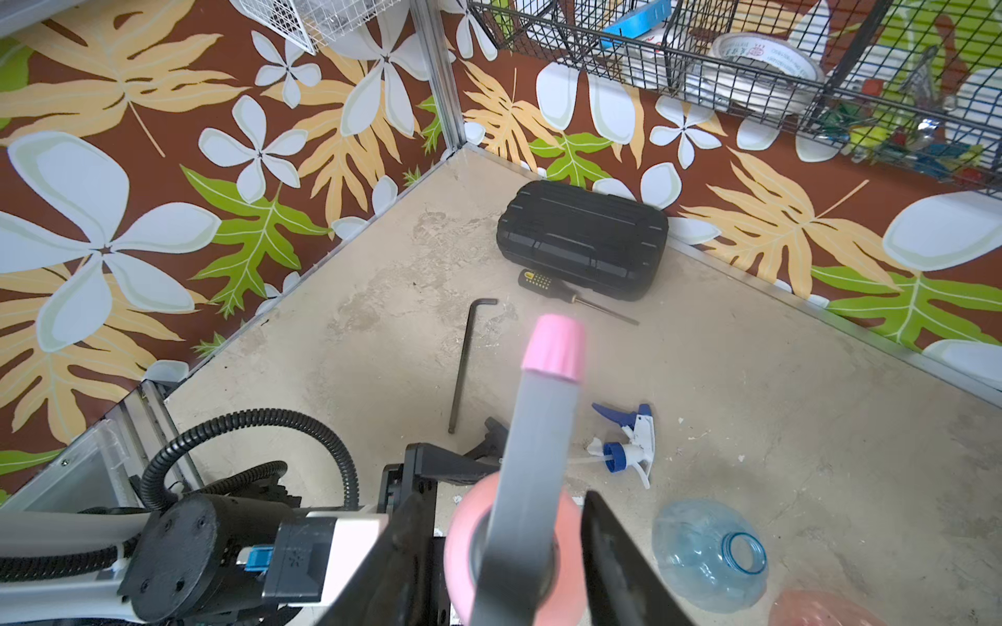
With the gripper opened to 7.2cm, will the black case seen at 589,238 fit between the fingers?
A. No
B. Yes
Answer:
A.
